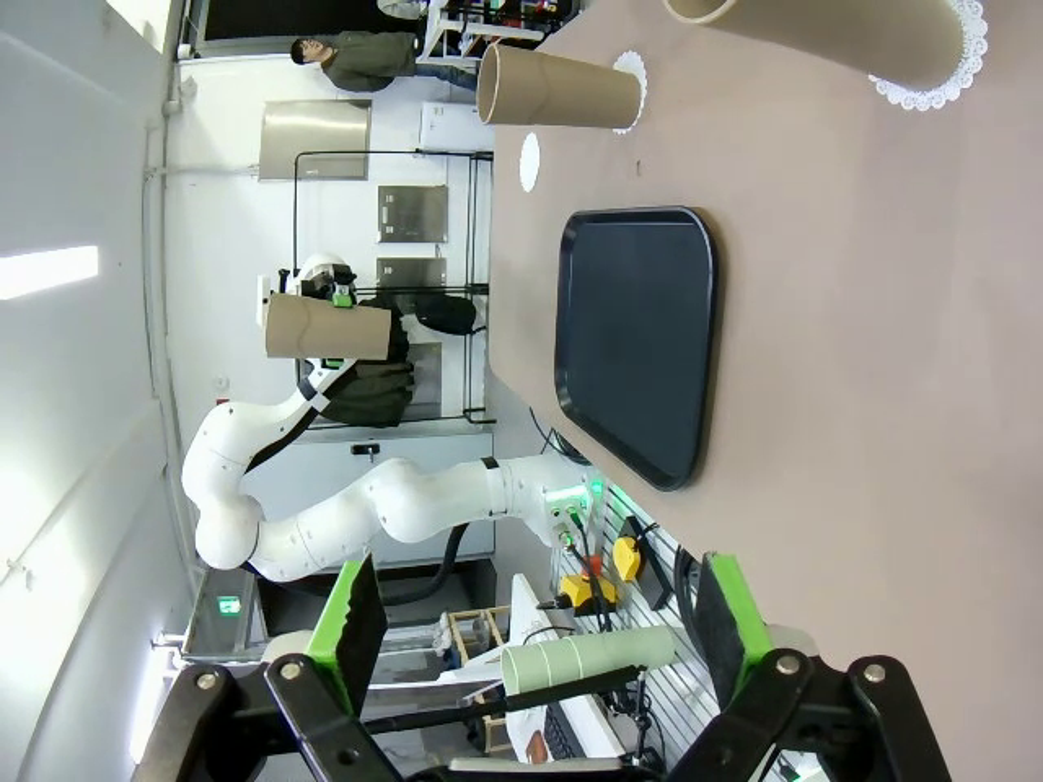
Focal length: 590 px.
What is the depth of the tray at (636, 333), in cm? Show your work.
True size ≈ 26.5 cm
Opposite edges: (629, 466), (641, 209)
Apparent size = √((641 − 629)² + (466 − 209)²) = 257 px
Depth = focal length × true size ÷ apparent size = 590 × 26.5 ÷ 257 = 60.8 cm
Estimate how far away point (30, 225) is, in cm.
180.5
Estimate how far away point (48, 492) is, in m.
1.986
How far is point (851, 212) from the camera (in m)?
0.320
